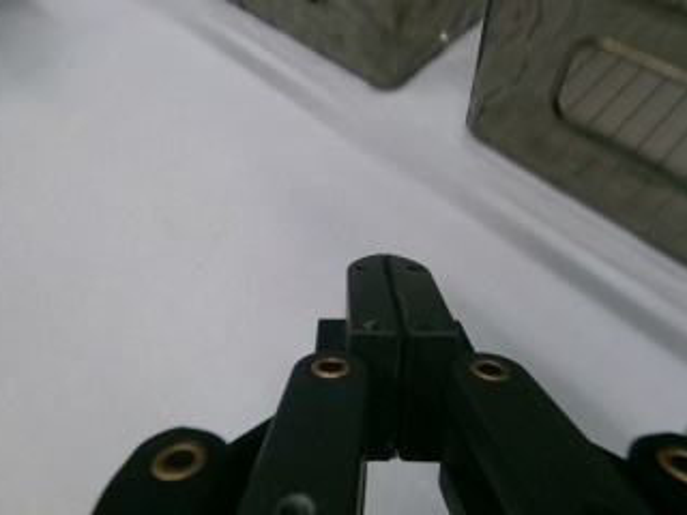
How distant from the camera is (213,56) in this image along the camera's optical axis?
9.65 inches

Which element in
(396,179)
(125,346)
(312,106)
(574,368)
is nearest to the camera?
(574,368)

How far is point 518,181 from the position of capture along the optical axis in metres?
0.186

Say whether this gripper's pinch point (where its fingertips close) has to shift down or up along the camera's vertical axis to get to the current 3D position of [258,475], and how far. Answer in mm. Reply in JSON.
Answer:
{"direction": "down", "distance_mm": 17}

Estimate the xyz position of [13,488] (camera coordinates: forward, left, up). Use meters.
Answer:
(0.151, 0.109, -0.076)

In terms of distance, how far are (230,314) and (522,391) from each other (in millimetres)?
127

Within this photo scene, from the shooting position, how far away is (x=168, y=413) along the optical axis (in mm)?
157

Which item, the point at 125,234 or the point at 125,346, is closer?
the point at 125,346

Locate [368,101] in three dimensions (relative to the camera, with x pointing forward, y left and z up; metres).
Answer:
(0.215, -0.011, 0.072)

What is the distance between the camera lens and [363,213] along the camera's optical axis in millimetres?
186

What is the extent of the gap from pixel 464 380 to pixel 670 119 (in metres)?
0.137

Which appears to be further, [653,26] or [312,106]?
[312,106]

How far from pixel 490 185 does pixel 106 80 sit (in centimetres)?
20.7

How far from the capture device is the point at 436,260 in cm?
17.3

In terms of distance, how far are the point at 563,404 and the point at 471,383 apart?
0.097 m

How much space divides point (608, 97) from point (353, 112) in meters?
0.103

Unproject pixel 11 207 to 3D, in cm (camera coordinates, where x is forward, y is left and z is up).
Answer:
(21.3, 15.4, 2.3)

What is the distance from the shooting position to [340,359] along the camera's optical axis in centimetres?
7.1

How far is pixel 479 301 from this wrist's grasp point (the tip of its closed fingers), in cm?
6.6

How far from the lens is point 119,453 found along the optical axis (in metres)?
0.152

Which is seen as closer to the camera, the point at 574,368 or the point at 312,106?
the point at 574,368

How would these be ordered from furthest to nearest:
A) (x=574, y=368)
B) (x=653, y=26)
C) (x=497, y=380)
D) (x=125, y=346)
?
(x=125, y=346), (x=574, y=368), (x=653, y=26), (x=497, y=380)

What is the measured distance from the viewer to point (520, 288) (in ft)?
0.540

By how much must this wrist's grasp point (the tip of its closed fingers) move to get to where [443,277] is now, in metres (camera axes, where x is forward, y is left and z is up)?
(0.057, -0.029, -0.001)

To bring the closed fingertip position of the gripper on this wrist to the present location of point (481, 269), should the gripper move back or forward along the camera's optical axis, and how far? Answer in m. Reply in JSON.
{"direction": "forward", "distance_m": 0.057}

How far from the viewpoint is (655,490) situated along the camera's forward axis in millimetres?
51

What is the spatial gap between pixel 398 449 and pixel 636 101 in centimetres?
14.1
